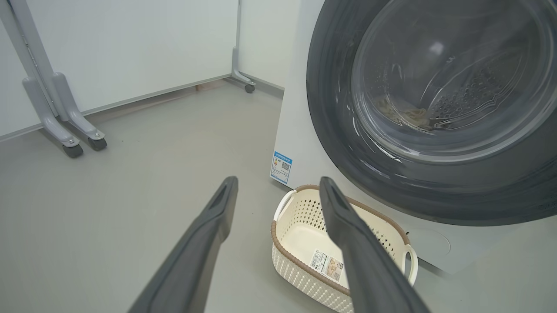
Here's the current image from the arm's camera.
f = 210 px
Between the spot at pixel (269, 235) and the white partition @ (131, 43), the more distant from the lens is the white partition @ (131, 43).
